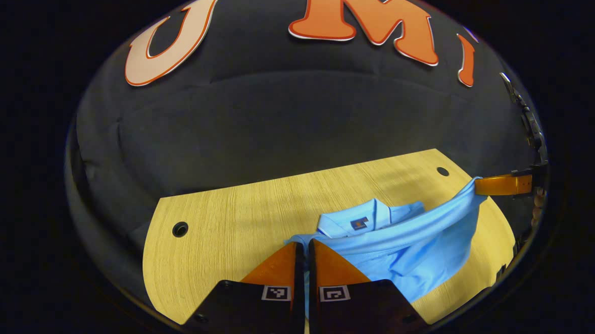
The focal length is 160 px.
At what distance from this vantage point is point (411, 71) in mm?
249

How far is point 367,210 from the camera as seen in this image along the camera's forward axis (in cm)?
32.7

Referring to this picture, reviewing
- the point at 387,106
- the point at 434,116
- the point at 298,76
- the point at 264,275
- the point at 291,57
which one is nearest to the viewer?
the point at 264,275

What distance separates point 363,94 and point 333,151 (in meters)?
0.18

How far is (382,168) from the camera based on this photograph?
456 mm

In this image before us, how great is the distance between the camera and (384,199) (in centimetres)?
35.5

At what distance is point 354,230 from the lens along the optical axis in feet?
0.94

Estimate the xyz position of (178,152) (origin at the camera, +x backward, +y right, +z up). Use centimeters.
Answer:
(-30.7, -28.4, 4.3)

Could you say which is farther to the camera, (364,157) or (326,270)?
(364,157)

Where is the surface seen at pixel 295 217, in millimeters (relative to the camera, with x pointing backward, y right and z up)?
(-338, -5, -125)

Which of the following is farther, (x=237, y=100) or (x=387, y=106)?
(x=387, y=106)

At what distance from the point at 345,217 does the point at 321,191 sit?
0.10 meters

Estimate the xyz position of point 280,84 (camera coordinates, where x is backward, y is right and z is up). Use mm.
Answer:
(-258, -33, 172)

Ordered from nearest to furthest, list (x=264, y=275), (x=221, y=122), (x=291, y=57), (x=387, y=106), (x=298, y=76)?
(x=264, y=275), (x=291, y=57), (x=298, y=76), (x=221, y=122), (x=387, y=106)

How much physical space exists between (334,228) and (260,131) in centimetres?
27.2

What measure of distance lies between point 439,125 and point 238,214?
72.3 cm

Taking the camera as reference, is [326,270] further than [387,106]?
No

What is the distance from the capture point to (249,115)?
29.3 centimetres

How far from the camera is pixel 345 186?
0.41 meters

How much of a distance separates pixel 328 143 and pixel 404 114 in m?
0.24

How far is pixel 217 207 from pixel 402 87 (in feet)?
1.89

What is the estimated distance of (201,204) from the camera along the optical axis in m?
0.38

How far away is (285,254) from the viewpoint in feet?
0.36
